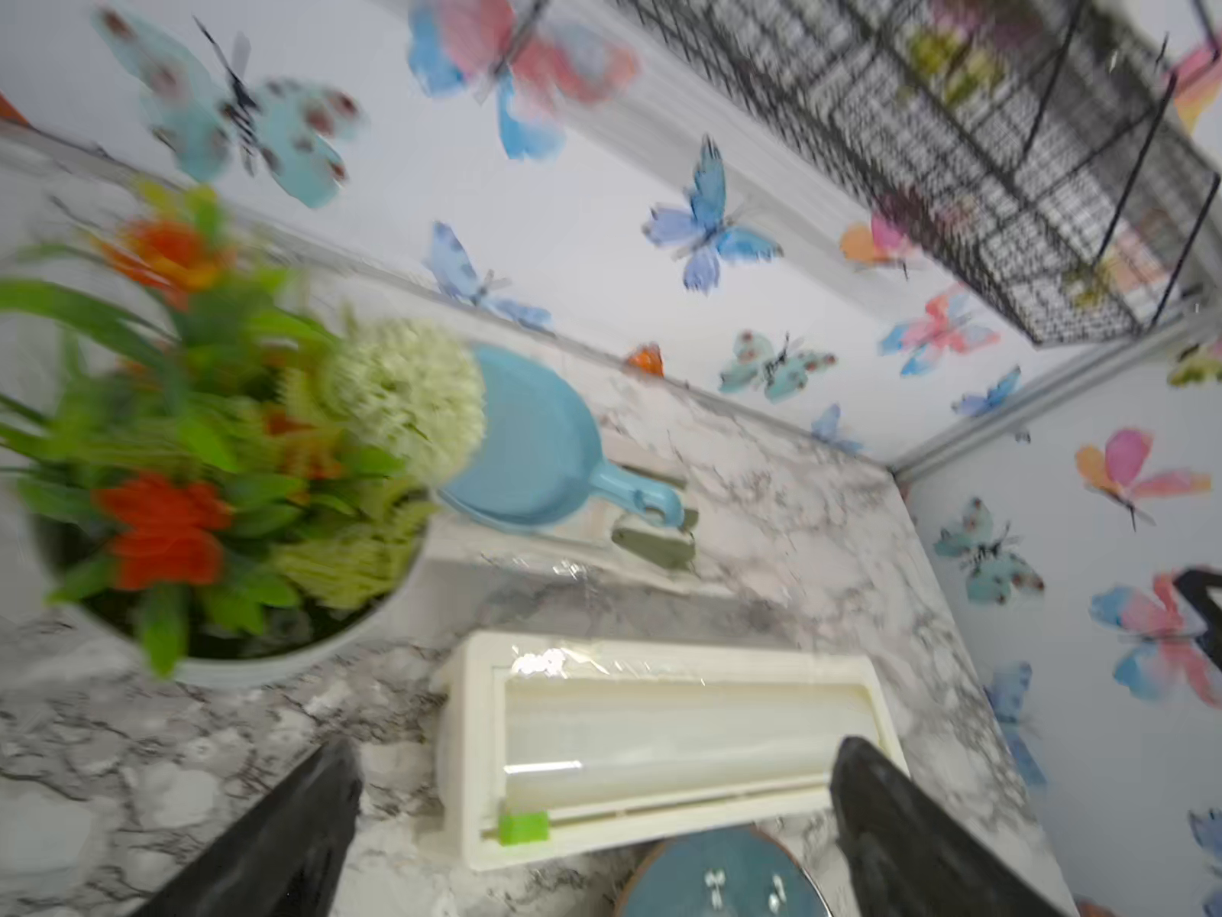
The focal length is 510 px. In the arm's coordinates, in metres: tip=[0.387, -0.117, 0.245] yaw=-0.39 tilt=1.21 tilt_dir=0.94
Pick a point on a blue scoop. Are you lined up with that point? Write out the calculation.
Blue scoop: at (535, 472)
Spot straight below the gripper: (331, 846)
Gap right in the image: about 0.082 m
Gap up in the image: about 0.227 m
Image right, in the arm's axes = (cos(yaw), sin(yaw)) = (cos(-0.39), sin(-0.39)) = (0.925, -0.380)
Image up, in the arm's axes = (-sin(yaw), cos(yaw)) = (0.380, 0.925)
Move = gap right * image right + gap up * image up = 0.082 * (0.925, -0.380) + 0.227 * (0.380, 0.925) = (0.162, 0.179) m
Goal = tip + move = (0.387, -0.117) + (0.162, 0.179) = (0.549, 0.062) m
Length of the move = sqrt(0.162^2 + 0.179^2) = 0.241 m
Lined up (within 0.02 m)? 0.241 >= 0.02, so no
